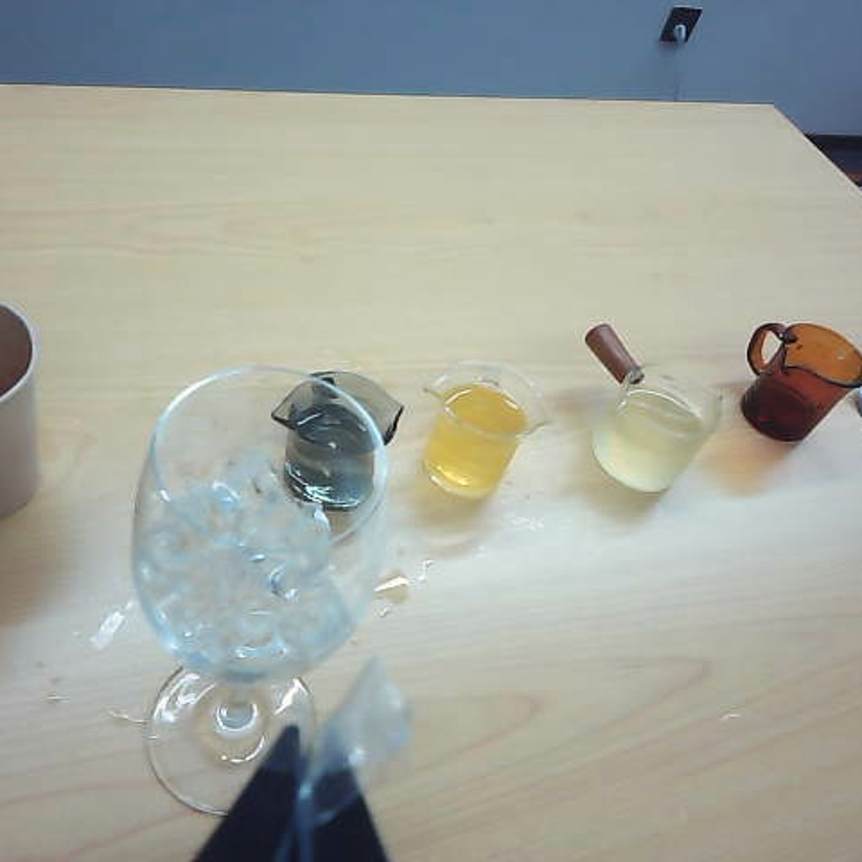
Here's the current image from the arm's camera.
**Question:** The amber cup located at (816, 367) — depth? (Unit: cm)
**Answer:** 53.6 cm

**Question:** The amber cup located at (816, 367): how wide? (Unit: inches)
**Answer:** 3.1 in

